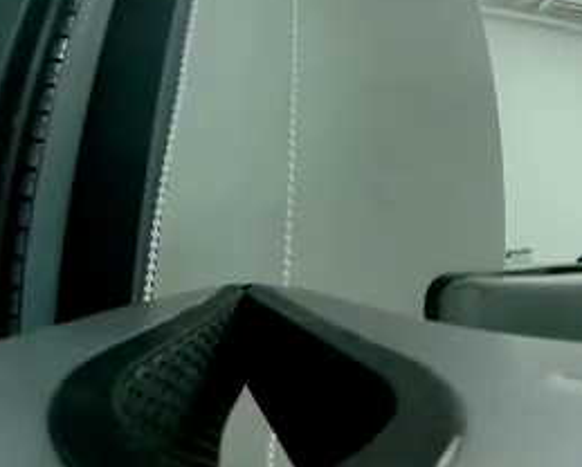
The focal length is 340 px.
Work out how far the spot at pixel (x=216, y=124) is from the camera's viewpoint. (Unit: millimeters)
212 millimeters from the camera.
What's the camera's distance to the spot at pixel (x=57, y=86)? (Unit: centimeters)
Approximately 13.6 centimeters.
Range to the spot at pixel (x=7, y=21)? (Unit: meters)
Approximately 0.121 meters.
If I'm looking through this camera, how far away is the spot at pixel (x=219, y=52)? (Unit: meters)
The camera is 0.210 meters from the spot at pixel (x=219, y=52).
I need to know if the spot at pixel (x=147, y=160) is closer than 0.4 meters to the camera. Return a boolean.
True
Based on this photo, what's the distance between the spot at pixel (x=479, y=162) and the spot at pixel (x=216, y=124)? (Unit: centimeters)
17.8 centimeters
